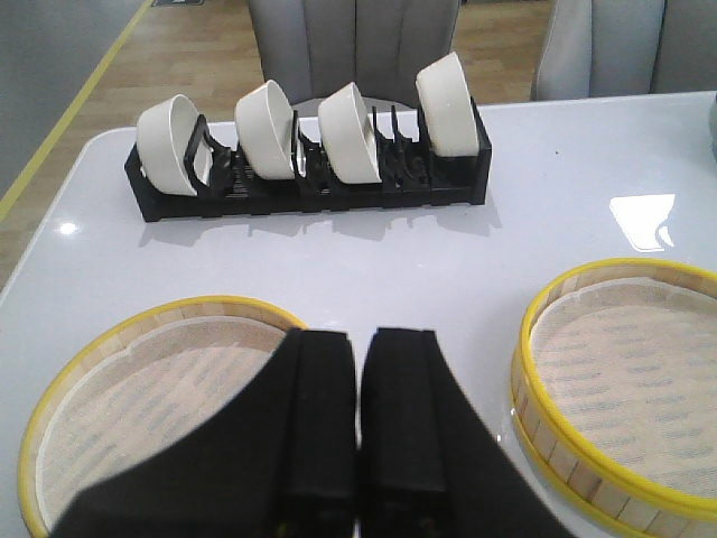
Can you tell how far pixel <167, 442> is from the camera? Answer: ~415 mm.
What's the range from the camera to pixel <159, 244>? Answer: ~616 mm.
Depth check: which is nearer the camera, pixel <141, 253> or pixel <568, 138>? Answer: Pixel <141, 253>.
What's the depth to pixel <431, 439>? Answer: ~80 mm.
